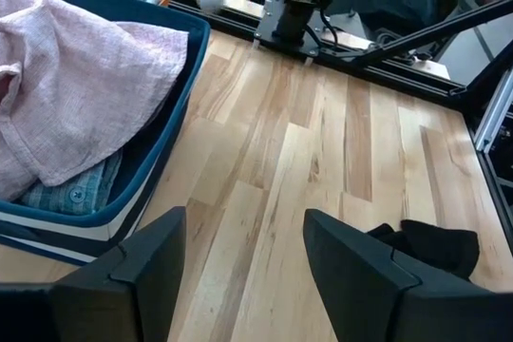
If the light pink cloth @ 43,80 were slid to the blue striped cloth @ 77,198, which way would it move in the image, down or up?
down
Image-space vertical direction needed to move the black cloth @ 445,247 onto the light pink cloth @ 43,80: up or down?
up
Should a helper move the black cloth @ 445,247 left or right, as seen here, to put it in line with the gripper?
left
in the frame, does the black cloth @ 445,247 sit left or right of the light pink cloth @ 43,80?
right
Pick the blue striped cloth @ 77,198 as your reference: is the black cloth @ 445,247 to the left or to the right in the frame?
right
